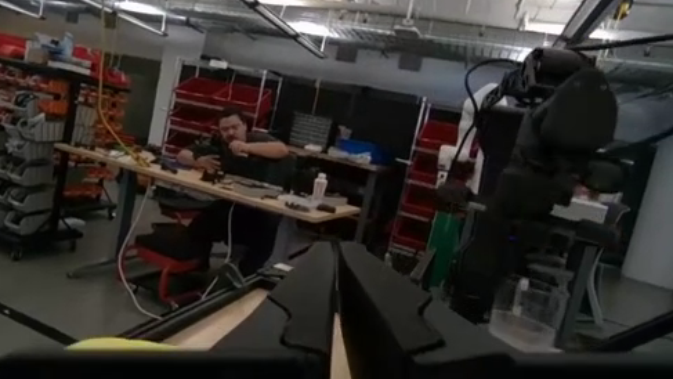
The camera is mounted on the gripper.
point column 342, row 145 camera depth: 177.7 in
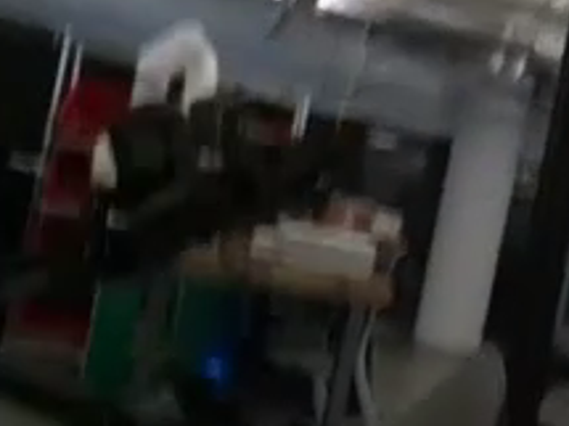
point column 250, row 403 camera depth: 121.2 in
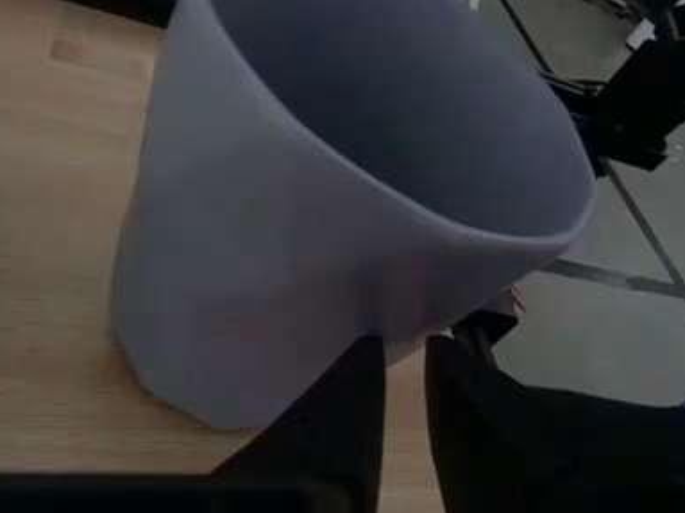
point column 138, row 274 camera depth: 5.2 in
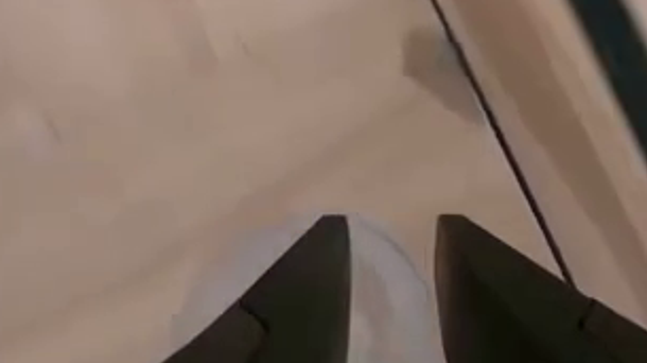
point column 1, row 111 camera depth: 13.4 in
